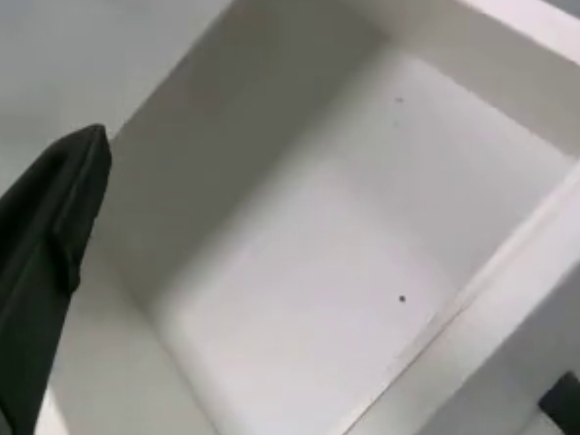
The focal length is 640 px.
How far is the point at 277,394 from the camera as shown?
0.44 m

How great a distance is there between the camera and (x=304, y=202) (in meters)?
0.48

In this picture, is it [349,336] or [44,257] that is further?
[349,336]

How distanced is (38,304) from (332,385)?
1.147ft

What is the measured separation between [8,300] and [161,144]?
0.49 metres

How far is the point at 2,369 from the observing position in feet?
0.27

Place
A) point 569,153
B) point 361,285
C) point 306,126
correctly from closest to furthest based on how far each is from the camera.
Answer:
point 569,153, point 361,285, point 306,126

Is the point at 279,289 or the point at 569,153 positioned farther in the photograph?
the point at 279,289

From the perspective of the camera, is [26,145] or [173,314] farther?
[173,314]

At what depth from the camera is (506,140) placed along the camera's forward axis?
0.42 metres

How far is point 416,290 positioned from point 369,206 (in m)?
0.07

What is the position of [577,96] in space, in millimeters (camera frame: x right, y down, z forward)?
(140, -59, 308)

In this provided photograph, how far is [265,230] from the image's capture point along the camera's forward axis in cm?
49.1

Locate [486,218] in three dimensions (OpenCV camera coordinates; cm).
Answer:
(12.7, 0.1, 41.1)

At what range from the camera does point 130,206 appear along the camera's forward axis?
556mm

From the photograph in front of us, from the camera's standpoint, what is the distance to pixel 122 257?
542mm

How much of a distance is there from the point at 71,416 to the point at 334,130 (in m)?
0.27

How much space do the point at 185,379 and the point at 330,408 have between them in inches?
4.62

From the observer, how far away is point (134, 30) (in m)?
0.30

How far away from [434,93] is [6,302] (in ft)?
1.34

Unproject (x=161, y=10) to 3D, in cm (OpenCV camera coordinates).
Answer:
(-6.1, -9.8, 30.4)

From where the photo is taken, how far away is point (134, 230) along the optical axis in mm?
546

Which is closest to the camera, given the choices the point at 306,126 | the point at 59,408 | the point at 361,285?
the point at 59,408
